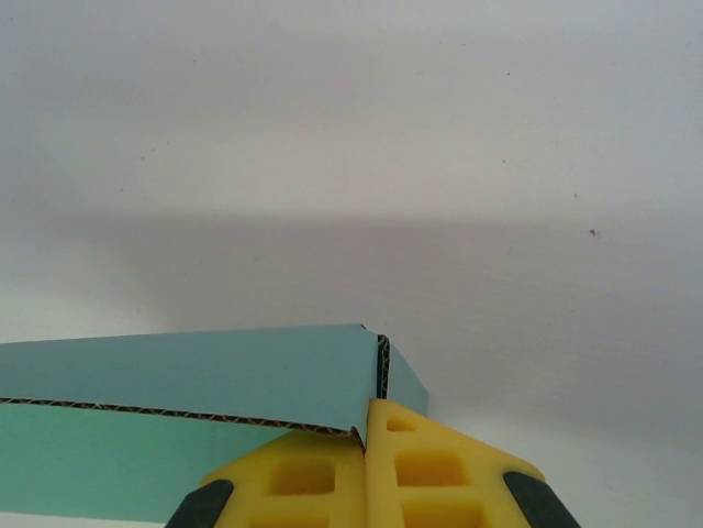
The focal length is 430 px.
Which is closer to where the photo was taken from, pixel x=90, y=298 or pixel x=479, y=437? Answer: pixel x=479, y=437
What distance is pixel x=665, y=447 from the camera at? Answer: approx. 16.4 cm
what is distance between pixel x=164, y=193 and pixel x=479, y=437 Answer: approx. 22.5 cm
